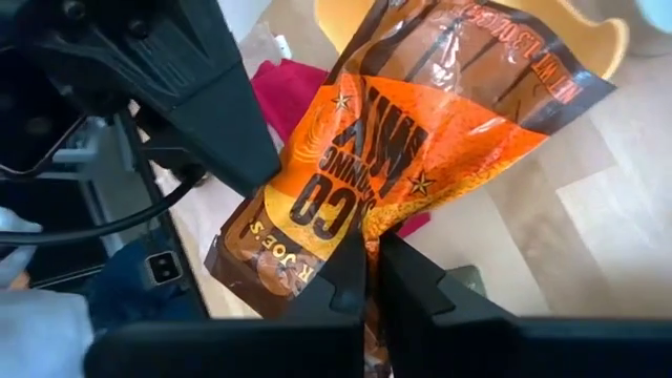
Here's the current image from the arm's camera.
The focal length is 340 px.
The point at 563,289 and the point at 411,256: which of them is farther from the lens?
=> The point at 563,289
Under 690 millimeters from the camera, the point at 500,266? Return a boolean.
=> True
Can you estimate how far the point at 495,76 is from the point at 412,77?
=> 21 millimeters
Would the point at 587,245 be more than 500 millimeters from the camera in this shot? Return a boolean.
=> False
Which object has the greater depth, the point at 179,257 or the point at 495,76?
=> The point at 179,257
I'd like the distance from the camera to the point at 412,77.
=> 93 millimeters
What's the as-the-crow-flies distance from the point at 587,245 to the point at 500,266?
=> 70 millimeters
